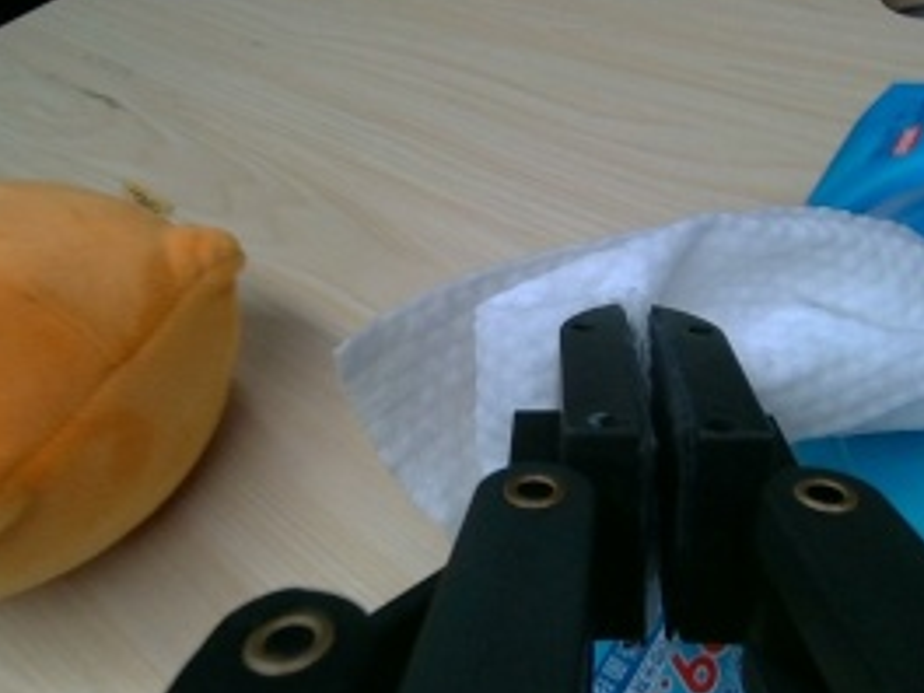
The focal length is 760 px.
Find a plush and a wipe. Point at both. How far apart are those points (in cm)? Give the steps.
Plush: at (33, 320), depth: about 18.2 cm
Wipe: at (866, 288), depth: about 14.1 cm
Gap in the image plane: about 18.4 cm
Depth gap = 18.2 - 14.1 = 4.1 cm
Straight-line distance = sqrt(gap in the image plane^2 + depth gap^2) = sqrt(18.4^2 + 4.1^2) = 18.9 cm
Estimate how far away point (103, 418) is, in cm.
19.1
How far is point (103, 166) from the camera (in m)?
0.382
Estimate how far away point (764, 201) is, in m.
0.283
